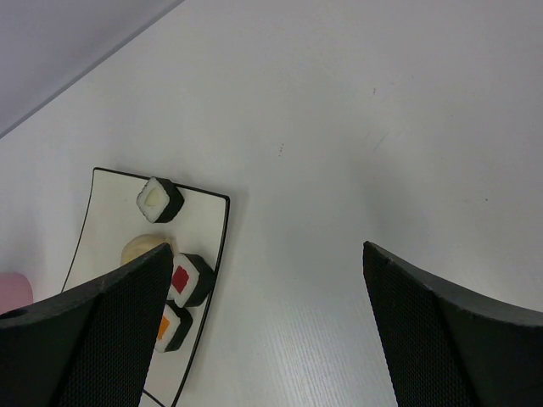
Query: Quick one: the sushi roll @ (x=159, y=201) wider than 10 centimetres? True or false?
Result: False
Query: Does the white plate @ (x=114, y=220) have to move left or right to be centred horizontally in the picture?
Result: Right
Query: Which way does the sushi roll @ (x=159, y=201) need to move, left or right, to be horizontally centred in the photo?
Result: Right
